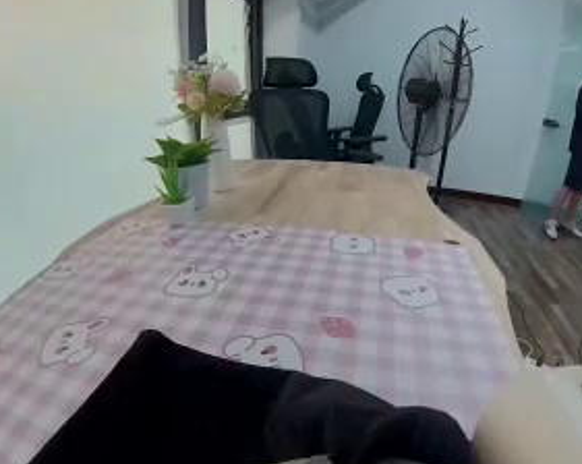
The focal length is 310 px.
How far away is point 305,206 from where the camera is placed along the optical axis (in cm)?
72.2

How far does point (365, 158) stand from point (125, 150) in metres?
1.344

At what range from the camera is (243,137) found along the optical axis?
2.371 meters

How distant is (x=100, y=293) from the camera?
1.404ft

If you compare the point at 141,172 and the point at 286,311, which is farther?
the point at 141,172

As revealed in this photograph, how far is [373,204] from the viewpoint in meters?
0.737

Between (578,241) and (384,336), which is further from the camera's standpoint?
(578,241)

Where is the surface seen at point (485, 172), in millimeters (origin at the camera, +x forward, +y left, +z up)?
(3130, -2124, 748)

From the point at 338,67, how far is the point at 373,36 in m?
0.477

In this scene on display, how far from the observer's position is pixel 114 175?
3.931 feet

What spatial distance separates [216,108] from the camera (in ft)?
2.478

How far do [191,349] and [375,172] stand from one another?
913mm

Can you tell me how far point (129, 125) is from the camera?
1269 mm

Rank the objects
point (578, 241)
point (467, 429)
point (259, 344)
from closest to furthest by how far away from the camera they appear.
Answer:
1. point (467, 429)
2. point (259, 344)
3. point (578, 241)

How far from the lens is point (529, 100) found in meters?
2.765

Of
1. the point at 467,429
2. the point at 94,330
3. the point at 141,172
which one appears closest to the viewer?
the point at 467,429

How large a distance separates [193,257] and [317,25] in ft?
11.178

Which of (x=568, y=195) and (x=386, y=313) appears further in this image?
(x=568, y=195)

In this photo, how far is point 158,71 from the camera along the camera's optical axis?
1.415m

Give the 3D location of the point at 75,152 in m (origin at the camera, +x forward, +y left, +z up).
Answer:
(1.003, 0.726, 0.293)

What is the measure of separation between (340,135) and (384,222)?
2.262 meters

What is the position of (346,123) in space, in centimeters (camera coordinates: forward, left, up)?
(334.4, -57.0, 118.0)

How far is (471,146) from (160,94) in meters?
3.015
